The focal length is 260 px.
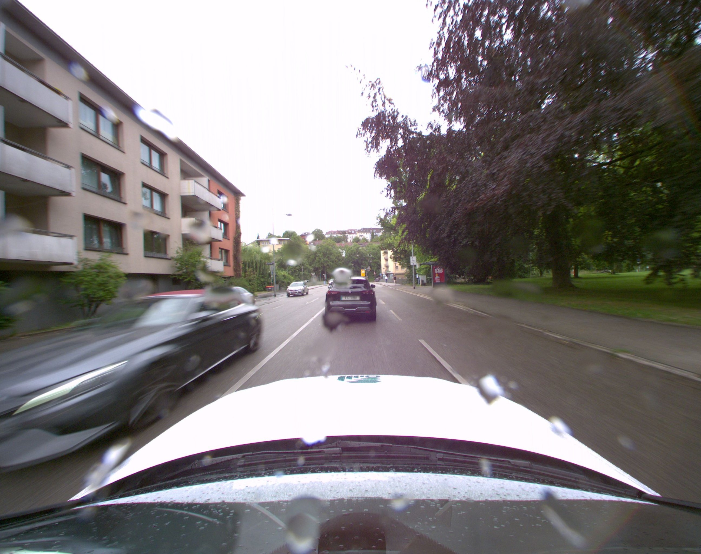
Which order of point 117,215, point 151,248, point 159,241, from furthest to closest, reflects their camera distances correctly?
point 159,241, point 151,248, point 117,215

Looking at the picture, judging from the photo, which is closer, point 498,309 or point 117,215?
point 498,309

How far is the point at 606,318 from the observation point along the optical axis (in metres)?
7.64

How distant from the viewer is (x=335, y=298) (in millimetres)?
8672

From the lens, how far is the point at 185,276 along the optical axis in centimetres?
1752

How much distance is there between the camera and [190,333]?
3.72 meters

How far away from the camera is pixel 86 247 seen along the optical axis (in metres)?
12.3

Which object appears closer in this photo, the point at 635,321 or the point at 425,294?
the point at 635,321

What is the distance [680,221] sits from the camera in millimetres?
6845

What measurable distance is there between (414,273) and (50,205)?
3815 centimetres

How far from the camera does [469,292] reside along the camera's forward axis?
18363mm

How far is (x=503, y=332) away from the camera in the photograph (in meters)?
7.00

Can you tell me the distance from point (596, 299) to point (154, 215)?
77.1ft

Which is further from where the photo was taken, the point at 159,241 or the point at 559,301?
the point at 159,241

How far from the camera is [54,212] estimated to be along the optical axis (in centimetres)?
1076

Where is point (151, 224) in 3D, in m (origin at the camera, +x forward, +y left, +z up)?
(16.22, 12.59, 3.09)

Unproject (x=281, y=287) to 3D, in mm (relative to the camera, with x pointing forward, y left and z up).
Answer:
(41397, 11645, -1857)

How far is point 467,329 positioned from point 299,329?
489 cm

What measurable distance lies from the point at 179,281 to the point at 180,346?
1925cm

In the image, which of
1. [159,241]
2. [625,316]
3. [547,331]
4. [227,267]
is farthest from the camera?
[227,267]

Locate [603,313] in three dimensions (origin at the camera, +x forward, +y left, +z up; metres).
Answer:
(8.16, -7.71, -1.17)

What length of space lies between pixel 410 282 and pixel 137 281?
116ft

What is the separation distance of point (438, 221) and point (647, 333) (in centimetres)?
1097
